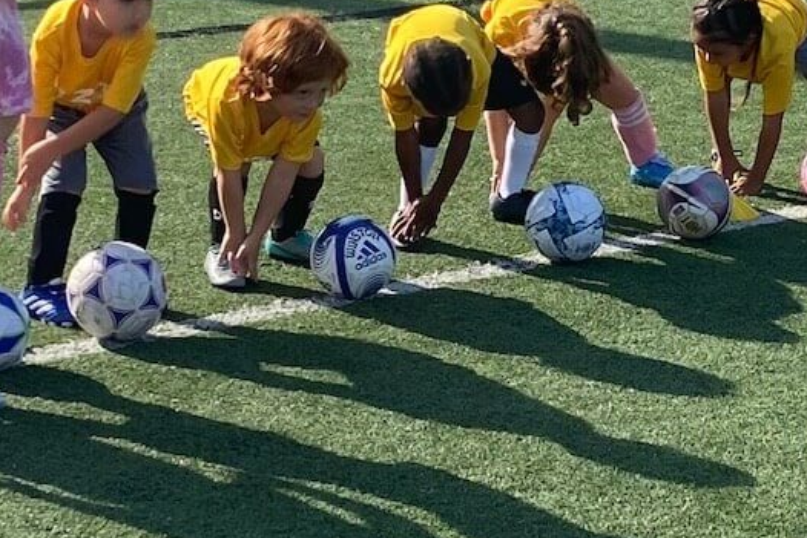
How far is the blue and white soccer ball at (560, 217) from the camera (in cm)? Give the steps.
Endpoints: (565, 181), (565, 263)
True size ~ 29.3 cm
Size in the image = 263 - 181 = 82 px
Focal length ~ 1560 px
Distance = focal length * true size / size in the image = 1560 * 29.3 / 82 = 557.4 cm
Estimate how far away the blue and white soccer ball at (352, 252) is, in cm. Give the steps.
Endpoints: (309, 257), (396, 257)
True size ~ 28.8 cm
Size in the image = 396 - 309 = 87 px
Distance = focal length * true size / size in the image = 1560 * 28.8 / 87 = 516.4 cm
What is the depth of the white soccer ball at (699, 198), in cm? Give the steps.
Endpoints: (656, 202), (732, 202)
True size ~ 28.6 cm
Size in the image = 732 - 656 = 76 px
Distance = focal length * true size / size in the image = 1560 * 28.6 / 76 = 587.1 cm
